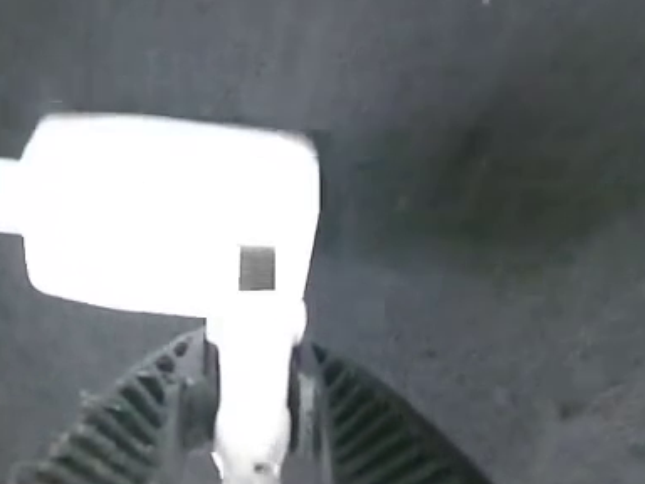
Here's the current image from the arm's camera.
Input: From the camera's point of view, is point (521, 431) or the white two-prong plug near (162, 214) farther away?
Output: Point (521, 431)
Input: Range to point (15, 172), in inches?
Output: About 4.9 in
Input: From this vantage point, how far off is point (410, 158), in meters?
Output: About 0.132 m
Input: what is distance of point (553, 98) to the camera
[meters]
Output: About 0.124 m
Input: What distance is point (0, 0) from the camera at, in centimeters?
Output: About 11.6 cm
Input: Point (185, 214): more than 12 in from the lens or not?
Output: No
